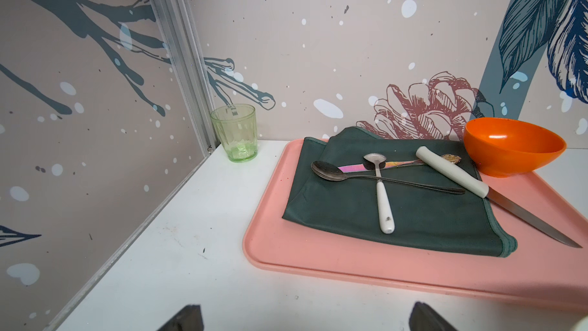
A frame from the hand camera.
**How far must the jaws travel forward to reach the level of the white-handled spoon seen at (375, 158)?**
11.0 inches

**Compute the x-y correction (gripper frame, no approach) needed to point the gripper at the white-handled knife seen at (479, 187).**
right 9.1 inches and down 1.6 inches

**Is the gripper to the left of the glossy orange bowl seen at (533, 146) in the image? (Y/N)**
Y

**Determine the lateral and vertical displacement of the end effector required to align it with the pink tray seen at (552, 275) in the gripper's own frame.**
right 9.3 inches and down 2.9 inches

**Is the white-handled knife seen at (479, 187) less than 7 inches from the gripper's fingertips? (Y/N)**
N

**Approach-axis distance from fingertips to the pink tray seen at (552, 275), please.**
3.5 inches

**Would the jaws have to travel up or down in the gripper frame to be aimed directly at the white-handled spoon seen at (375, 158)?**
down

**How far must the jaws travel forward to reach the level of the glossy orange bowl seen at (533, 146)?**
9.7 inches

